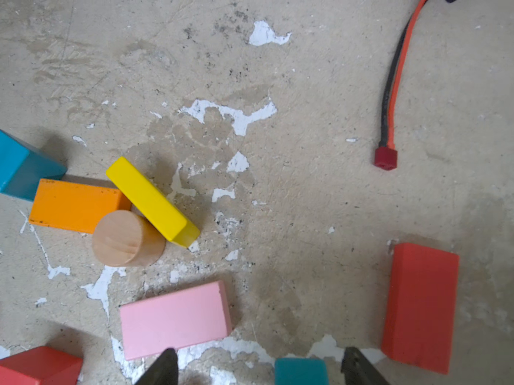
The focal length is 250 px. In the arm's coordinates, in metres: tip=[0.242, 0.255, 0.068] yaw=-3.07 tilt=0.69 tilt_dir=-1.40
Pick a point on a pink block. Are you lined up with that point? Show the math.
Pink block: at (177, 320)
Spot straight below the gripper: (265, 332)
Error right in the picture: about -0.050 m
Error up in the picture: about 0.009 m
Picture right, in the arm's axes = (cos(yaw), sin(yaw)) = (cos(-3.07), sin(-3.07)) = (-0.997, -0.072)
Picture up, in the arm's axes = (-sin(yaw), cos(yaw)) = (0.072, -0.997)
Move = error right * picture right + error up * picture up = -0.050 * (-0.997, -0.072) + 0.009 * (0.072, -0.997) = (0.050, -0.005) m
Goal = tip + move = (0.242, 0.255) + (0.050, -0.005) = (0.292, 0.250) m
Distance to move = sqrt(0.050^2 + (-0.005)^2) = 0.050 m
Lined up (within 0.02 m)? 0.050 >= 0.02, so no
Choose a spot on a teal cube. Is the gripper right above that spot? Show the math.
Teal cube: at (7, 164)
Spot straight below the gripper: (265, 332)
Error right in the picture: about -0.156 m
Error up in the picture: about 0.094 m
Picture right, in the arm's axes = (cos(yaw), sin(yaw)) = (cos(-3.07), sin(-3.07)) = (-0.997, -0.072)
Picture up, in the arm's axes = (-sin(yaw), cos(yaw)) = (0.072, -0.997)
Move = error right * picture right + error up * picture up = -0.156 * (-0.997, -0.072) + 0.094 * (0.072, -0.997) = (0.162, -0.082) m
Goal = tip + move = (0.242, 0.255) + (0.162, -0.082) = (0.404, 0.173) m
Distance to move = sqrt(0.162^2 + (-0.082)^2) = 0.182 m
Lined up (within 0.02 m)? 0.182 >= 0.02, so no
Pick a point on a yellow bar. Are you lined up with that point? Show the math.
Yellow bar: at (160, 211)
Spot straight below the gripper: (265, 332)
Error right in the picture: about -0.057 m
Error up in the picture: about 0.065 m
Picture right, in the arm's axes = (cos(yaw), sin(yaw)) = (cos(-3.07), sin(-3.07)) = (-0.997, -0.072)
Picture up, in the arm's axes = (-sin(yaw), cos(yaw)) = (0.072, -0.997)
Move = error right * picture right + error up * picture up = -0.057 * (-0.997, -0.072) + 0.065 * (0.072, -0.997) = (0.062, -0.061) m
Goal = tip + move = (0.242, 0.255) + (0.062, -0.061) = (0.304, 0.194) m
Distance to move = sqrt(0.062^2 + (-0.061)^2) = 0.087 m
Lined up (within 0.02 m)? 0.087 >= 0.02, so no
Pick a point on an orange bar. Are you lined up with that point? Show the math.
Orange bar: at (71, 206)
Spot straight below the gripper: (265, 332)
Error right in the picture: about -0.124 m
Error up in the picture: about 0.074 m
Picture right, in the arm's axes = (cos(yaw), sin(yaw)) = (cos(-3.07), sin(-3.07)) = (-0.997, -0.072)
Picture up, in the arm's axes = (-sin(yaw), cos(yaw)) = (0.072, -0.997)
Move = error right * picture right + error up * picture up = -0.124 * (-0.997, -0.072) + 0.074 * (0.072, -0.997) = (0.129, -0.065) m
Goal = tip + move = (0.242, 0.255) + (0.129, -0.065) = (0.371, 0.190) m
Distance to move = sqrt(0.129^2 + (-0.065)^2) = 0.144 m
Lined up (within 0.02 m)? 0.144 >= 0.02, so no
